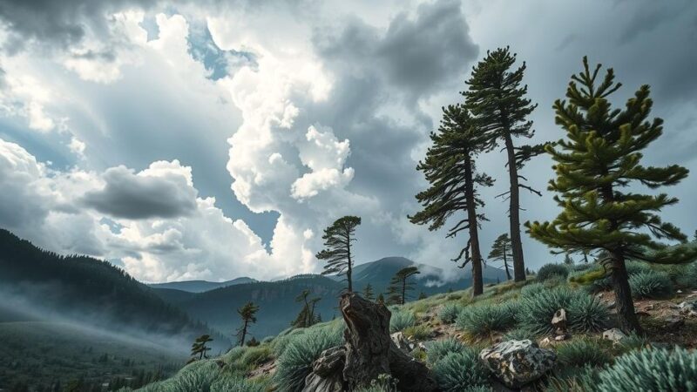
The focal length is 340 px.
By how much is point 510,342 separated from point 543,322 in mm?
2689

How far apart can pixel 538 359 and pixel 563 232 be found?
9.43 feet

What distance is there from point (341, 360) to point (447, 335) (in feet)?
16.4

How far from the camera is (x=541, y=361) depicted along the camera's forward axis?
19.4 feet

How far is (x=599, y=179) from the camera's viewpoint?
26.5ft

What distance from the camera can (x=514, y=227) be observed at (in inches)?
763

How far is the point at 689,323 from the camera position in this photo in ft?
24.9

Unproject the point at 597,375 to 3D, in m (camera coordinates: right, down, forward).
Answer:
(3.69, 2.67, 5.10)

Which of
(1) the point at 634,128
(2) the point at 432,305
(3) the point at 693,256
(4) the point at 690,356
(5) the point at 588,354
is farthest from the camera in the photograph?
(2) the point at 432,305

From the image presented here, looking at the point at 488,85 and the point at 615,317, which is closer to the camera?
the point at 615,317

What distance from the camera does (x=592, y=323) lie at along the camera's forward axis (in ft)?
26.4

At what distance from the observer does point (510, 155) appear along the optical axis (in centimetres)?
2027

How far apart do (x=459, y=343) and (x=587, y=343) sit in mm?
2504

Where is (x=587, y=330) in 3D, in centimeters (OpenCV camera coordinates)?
(554, 312, 796)

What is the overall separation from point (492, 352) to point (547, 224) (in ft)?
10.2

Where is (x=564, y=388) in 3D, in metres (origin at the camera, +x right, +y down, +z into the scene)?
(3.12, 2.78, 4.97)

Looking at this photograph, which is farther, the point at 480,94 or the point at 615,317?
the point at 480,94

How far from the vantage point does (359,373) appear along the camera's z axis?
6.06m

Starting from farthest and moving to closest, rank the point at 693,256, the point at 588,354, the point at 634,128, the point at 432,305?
the point at 432,305, the point at 634,128, the point at 693,256, the point at 588,354

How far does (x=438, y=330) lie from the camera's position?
11141 millimetres

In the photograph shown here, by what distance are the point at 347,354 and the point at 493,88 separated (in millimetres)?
19794

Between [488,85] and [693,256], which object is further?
[488,85]

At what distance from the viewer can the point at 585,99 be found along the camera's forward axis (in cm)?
903
